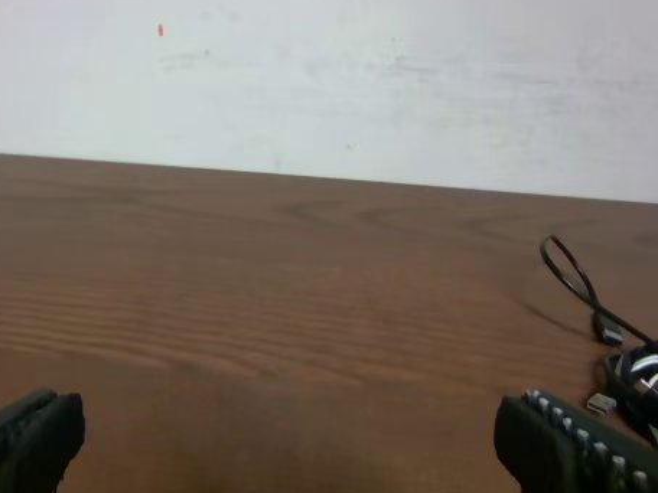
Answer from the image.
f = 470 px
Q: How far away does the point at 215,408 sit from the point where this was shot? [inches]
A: 11.3 inches
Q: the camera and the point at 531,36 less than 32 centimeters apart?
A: Nope
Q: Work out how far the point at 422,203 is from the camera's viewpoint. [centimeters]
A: 56.8 centimeters
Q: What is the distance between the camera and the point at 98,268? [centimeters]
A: 39.9 centimeters
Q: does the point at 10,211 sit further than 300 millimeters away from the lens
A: Yep
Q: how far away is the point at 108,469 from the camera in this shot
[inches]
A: 9.6 inches
